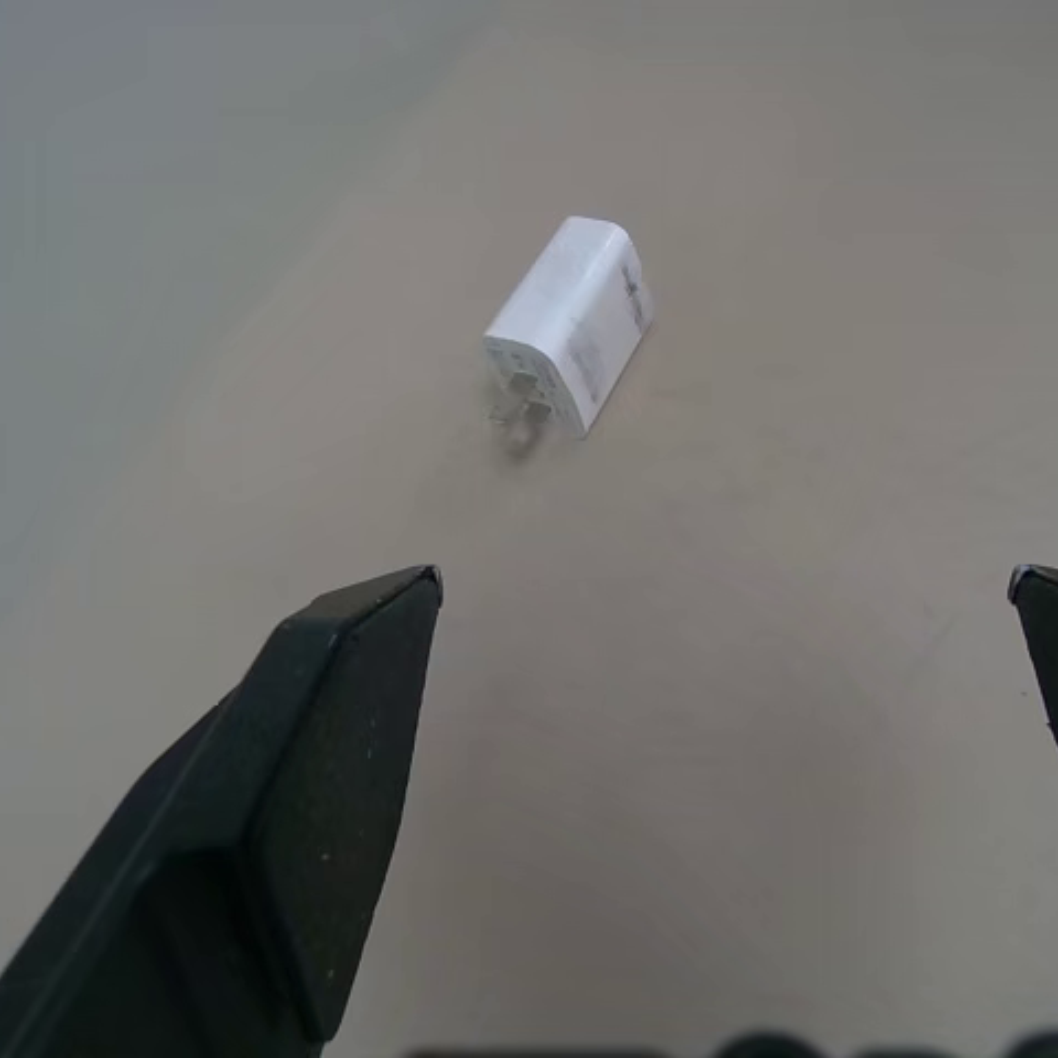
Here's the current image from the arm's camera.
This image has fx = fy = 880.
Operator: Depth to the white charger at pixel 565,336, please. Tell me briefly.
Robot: The z-distance from the camera to the white charger at pixel 565,336 is 0.216 meters.
